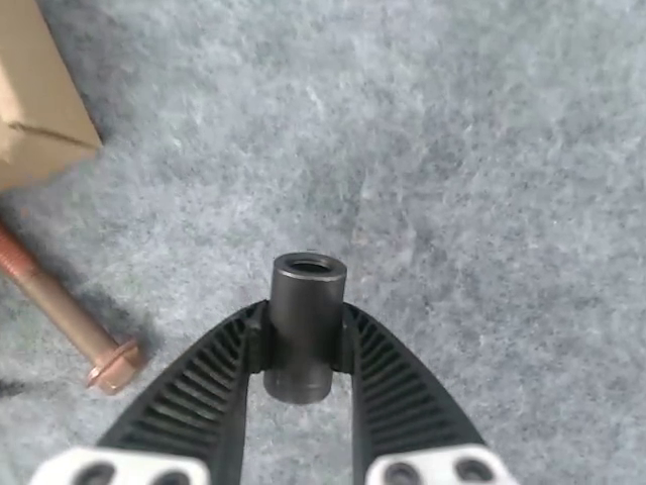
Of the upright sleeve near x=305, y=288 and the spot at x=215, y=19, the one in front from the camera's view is the upright sleeve near x=305, y=288.
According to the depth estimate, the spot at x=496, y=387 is 15.3 cm from the camera.
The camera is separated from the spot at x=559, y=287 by 14.9 cm.
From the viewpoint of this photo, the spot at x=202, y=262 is 15.5 cm away.
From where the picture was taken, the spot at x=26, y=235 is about 15.7 cm away.
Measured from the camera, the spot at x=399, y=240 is 15.0 cm away.
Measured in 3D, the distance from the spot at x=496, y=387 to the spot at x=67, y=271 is 15.1 cm.
